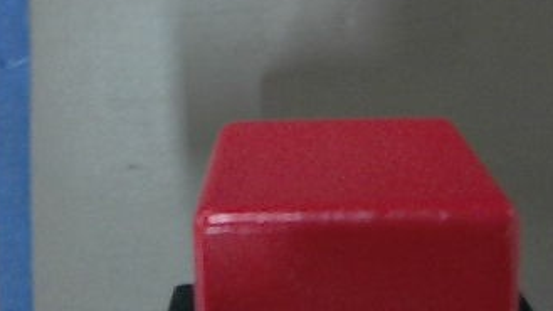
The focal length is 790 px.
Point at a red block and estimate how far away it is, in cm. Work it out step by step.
Position in the image: (357, 239)
Opposite edges: (197, 282), (515, 282)
Size in pixels = 515 - 197 = 318 px
Real size ≈ 4.9 cm
Depth = focal length · real size / size in pixels = 790 · 4.9 / 318 = 12.2 cm
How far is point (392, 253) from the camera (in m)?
0.12
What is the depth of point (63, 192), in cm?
19.5
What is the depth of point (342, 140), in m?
0.15
